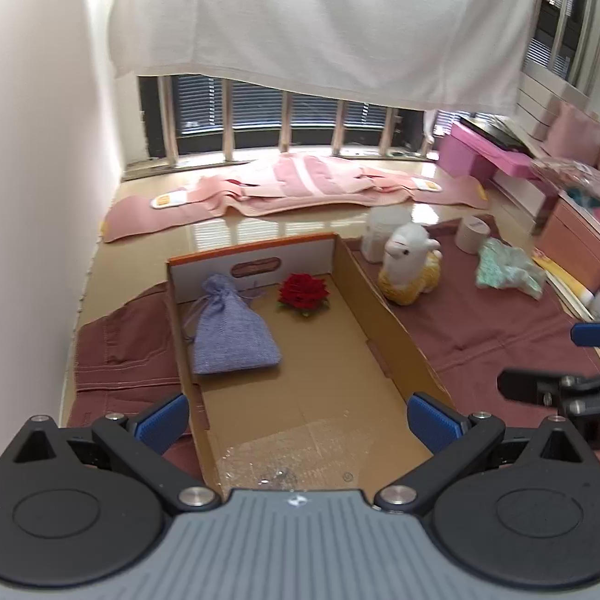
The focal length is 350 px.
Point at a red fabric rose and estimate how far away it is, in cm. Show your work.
Location: (304, 291)
Edge pixels: (296, 311), (311, 275)
Size in pixels = sqrt((311 - 296)^2 + (311 - 275)^2) = 39 px
Physical size: about 5.1 cm
Distance = focal length * physical size / size in pixels = 350 * 5.1 / 39 = 45.8 cm
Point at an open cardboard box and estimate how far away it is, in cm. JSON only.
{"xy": [394, 328], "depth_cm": 36.6}
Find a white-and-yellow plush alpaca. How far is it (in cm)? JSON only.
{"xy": [410, 270], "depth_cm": 41.8}
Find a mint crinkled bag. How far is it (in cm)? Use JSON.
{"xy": [509, 273], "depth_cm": 48.7}
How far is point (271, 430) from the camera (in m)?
0.34
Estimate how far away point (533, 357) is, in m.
0.42
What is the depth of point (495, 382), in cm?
38.9
